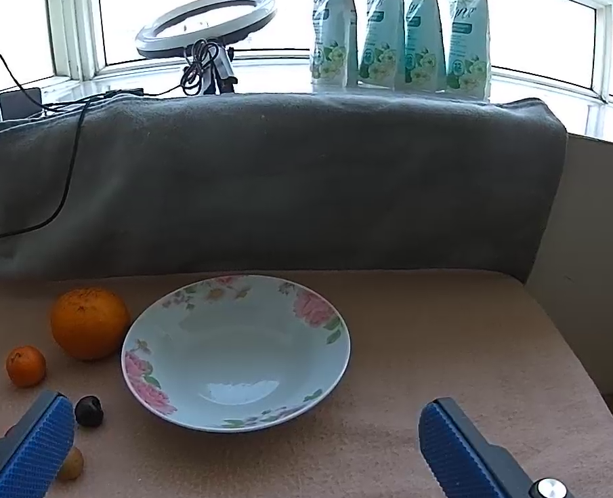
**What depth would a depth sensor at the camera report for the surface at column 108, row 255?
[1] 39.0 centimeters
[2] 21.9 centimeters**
1

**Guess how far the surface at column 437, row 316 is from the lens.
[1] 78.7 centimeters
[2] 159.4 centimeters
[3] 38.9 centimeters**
3

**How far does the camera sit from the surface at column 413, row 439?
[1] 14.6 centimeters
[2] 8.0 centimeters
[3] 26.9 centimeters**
3

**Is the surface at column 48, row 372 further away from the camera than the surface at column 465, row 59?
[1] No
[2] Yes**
1

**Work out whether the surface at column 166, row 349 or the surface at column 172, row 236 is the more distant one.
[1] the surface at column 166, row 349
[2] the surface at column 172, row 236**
2

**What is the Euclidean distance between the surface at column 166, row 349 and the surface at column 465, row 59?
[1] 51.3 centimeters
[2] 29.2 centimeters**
1

